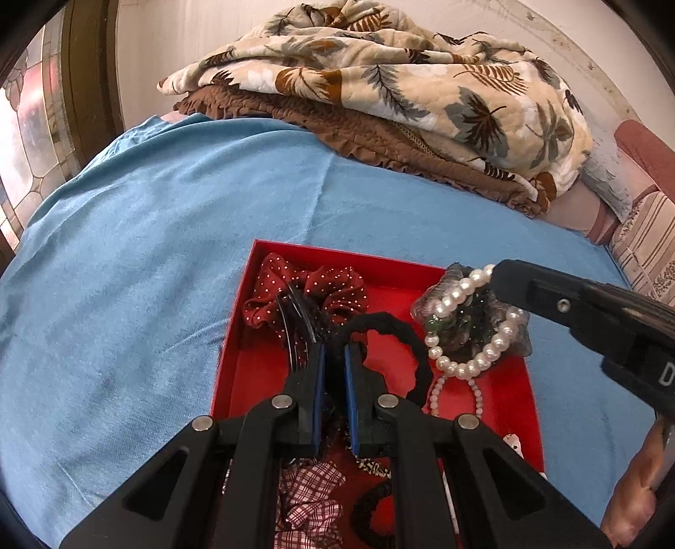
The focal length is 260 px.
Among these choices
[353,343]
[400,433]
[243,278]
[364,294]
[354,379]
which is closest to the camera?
[400,433]

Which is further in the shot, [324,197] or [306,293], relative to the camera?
[324,197]

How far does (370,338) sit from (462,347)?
7.5 centimetres

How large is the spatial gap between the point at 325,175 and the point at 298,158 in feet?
0.181

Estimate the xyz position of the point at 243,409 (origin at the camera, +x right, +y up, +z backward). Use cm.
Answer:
(-6.0, -8.2, -14.7)

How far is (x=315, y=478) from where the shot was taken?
0.366 ft

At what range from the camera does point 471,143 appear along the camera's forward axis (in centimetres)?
34.5

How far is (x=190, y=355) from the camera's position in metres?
0.164

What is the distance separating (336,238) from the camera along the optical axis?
27.1cm

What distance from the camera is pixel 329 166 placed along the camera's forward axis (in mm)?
366

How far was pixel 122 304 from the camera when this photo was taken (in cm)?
17.2

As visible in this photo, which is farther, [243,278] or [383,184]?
[383,184]

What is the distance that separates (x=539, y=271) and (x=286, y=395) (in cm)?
10.7

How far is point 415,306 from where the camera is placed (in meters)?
0.200

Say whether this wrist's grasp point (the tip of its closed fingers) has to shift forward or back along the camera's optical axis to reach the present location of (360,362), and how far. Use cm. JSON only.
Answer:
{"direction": "back", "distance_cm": 2.8}

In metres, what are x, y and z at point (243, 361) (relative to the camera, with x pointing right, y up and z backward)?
(-0.064, -0.054, -0.168)

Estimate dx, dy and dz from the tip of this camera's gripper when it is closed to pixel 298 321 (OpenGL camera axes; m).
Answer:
(-0.021, 0.013, -0.013)

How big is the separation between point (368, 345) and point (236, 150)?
0.339 metres

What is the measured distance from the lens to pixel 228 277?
21.3 centimetres

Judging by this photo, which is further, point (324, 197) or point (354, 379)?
point (324, 197)

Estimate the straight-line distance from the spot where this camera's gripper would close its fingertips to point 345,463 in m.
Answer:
0.080

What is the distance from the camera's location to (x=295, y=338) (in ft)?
0.469

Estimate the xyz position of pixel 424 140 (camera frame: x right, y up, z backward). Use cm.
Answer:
(15.3, 24.7, -38.2)

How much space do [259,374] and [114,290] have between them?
0.537 feet

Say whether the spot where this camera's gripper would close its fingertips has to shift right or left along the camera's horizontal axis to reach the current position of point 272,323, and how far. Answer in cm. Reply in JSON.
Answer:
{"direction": "left", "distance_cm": 3.9}

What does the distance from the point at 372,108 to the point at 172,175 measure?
32.2 cm

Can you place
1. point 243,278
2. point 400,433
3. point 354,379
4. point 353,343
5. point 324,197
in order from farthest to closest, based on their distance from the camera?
1. point 324,197
2. point 243,278
3. point 353,343
4. point 354,379
5. point 400,433
